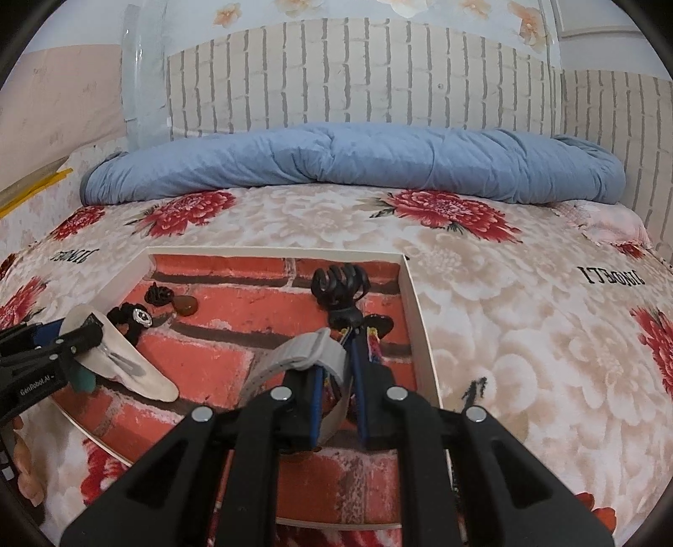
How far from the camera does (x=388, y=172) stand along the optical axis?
0.555 metres

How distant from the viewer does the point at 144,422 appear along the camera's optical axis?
0.126 metres

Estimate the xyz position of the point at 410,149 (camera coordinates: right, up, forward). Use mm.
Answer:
(176, 305, 553)

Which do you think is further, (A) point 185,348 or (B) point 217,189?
(B) point 217,189

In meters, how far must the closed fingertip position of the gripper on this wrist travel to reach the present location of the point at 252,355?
0.096

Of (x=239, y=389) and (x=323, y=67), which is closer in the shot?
(x=239, y=389)

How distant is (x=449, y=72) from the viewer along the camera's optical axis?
705mm

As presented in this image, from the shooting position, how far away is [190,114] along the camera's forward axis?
0.847 meters

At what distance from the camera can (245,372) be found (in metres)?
0.176

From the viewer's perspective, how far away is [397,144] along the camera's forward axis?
56.5 centimetres

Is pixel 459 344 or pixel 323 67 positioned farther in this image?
pixel 323 67

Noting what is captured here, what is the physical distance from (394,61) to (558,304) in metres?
0.979

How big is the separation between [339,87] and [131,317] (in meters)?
0.989

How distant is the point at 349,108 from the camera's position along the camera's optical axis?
33.22 inches

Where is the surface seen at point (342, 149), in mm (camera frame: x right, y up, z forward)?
(11, 299, 561)

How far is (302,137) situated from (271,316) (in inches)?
20.38

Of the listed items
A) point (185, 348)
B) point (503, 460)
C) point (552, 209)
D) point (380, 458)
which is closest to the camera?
point (503, 460)

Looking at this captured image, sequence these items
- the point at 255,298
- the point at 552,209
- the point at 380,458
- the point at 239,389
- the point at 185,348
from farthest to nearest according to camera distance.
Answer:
1. the point at 552,209
2. the point at 255,298
3. the point at 185,348
4. the point at 239,389
5. the point at 380,458

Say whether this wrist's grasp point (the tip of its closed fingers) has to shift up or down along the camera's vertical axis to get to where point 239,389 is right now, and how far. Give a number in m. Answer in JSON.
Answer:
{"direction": "down", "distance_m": 0.045}

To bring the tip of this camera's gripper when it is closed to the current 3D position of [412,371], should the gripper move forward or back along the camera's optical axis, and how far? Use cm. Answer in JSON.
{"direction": "forward", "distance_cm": 4.9}

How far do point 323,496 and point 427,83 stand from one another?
113.4 centimetres

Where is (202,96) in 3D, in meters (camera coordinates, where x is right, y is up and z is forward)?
(-0.580, 0.770, 0.805)

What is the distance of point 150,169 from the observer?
58.1 cm

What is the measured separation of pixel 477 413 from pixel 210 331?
0.704 ft

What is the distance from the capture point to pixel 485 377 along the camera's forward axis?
6.67 inches

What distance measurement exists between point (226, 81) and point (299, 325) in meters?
1.095

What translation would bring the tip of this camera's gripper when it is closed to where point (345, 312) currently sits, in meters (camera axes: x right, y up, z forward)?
(0.006, 0.006, 0.092)
